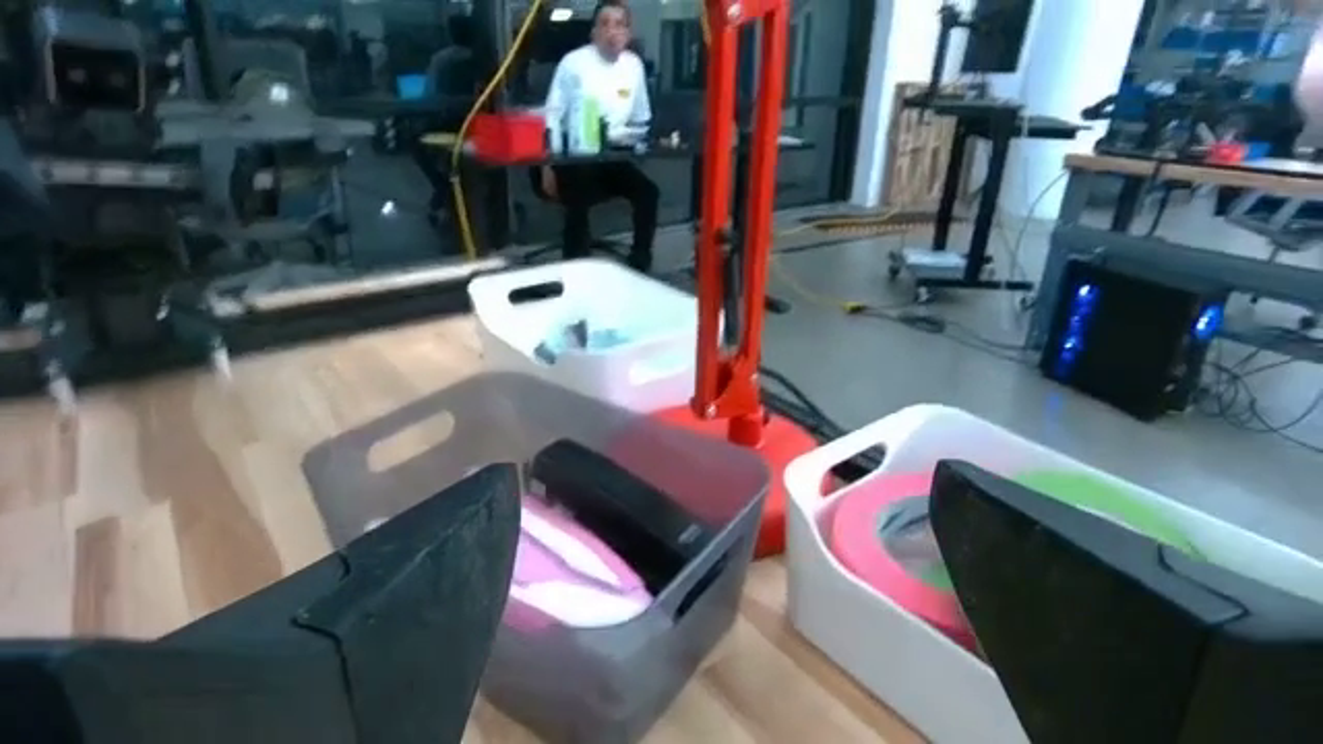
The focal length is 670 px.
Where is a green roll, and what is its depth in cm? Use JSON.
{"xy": [1100, 494], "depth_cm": 29.8}
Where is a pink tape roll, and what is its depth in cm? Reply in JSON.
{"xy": [875, 497], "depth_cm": 34.9}
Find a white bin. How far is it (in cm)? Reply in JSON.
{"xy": [635, 375], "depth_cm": 46.3}
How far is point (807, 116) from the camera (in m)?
4.741
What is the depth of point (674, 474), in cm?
35.1
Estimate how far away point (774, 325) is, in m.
3.193
